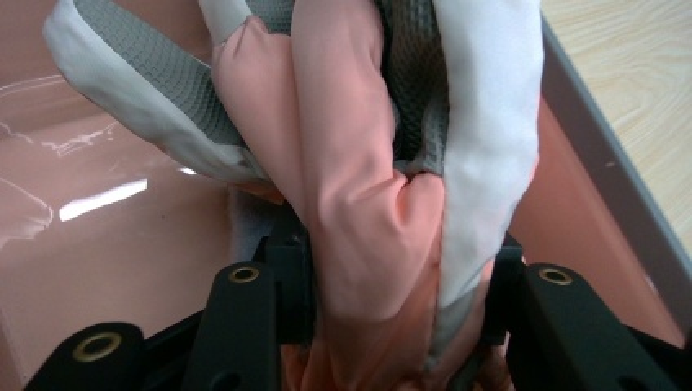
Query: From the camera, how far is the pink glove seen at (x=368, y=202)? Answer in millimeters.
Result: Around 66 mm.
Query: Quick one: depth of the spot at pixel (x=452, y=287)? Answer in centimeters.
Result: The depth is 7 cm.
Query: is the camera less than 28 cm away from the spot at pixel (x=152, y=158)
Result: Yes.
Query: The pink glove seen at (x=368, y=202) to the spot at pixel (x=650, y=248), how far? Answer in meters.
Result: It's about 0.10 m.
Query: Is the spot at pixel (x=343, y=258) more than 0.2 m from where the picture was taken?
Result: No.
